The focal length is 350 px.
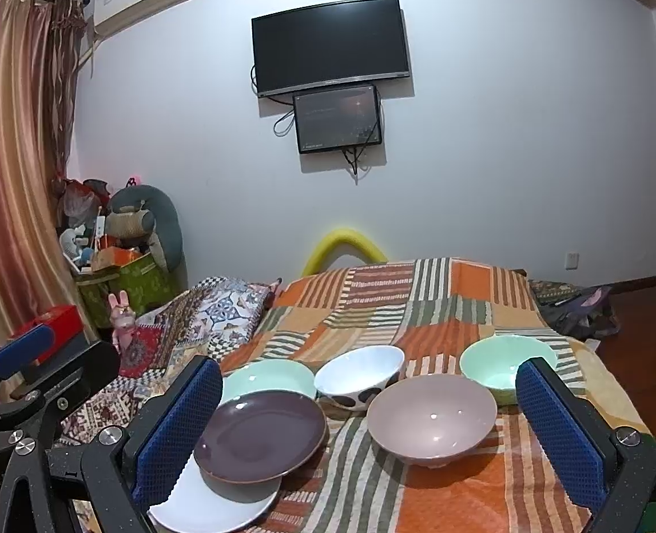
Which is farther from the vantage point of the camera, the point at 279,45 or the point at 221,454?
the point at 279,45

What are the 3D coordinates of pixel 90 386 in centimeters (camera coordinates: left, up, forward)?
(9.9, -4.8, 11.5)

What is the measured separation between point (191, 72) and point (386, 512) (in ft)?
6.60

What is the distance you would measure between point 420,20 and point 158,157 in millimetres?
1558

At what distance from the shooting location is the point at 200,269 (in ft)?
6.38

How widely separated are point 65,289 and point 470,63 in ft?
7.60

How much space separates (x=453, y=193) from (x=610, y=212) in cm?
98.3

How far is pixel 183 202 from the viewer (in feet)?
6.01

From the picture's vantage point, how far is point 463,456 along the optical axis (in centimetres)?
32.4

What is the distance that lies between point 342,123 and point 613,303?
182.7cm

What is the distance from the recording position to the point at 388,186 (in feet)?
5.47

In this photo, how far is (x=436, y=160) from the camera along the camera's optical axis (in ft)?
5.22

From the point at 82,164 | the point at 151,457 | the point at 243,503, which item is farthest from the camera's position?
the point at 82,164

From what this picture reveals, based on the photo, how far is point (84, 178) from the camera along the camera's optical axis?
6.150ft

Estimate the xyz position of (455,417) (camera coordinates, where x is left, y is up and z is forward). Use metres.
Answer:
(-0.158, -0.193, 0.400)

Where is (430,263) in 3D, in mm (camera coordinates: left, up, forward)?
(-295, 7, 987)

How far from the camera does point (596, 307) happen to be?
1268mm

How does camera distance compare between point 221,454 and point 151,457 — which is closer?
point 151,457

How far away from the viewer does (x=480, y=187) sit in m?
1.60

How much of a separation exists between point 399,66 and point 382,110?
0.758ft

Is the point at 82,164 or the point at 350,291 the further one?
the point at 82,164

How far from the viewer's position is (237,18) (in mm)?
1485

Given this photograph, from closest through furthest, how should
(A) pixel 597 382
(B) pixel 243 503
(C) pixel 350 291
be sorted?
(B) pixel 243 503, (A) pixel 597 382, (C) pixel 350 291
